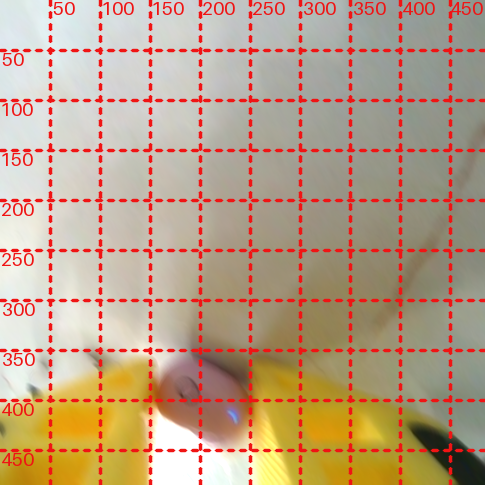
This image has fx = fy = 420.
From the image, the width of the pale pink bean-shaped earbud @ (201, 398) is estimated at 1.5 centimeters.
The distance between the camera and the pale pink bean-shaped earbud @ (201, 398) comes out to 8.8 centimeters.
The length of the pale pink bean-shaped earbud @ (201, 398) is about 2.2 centimeters.
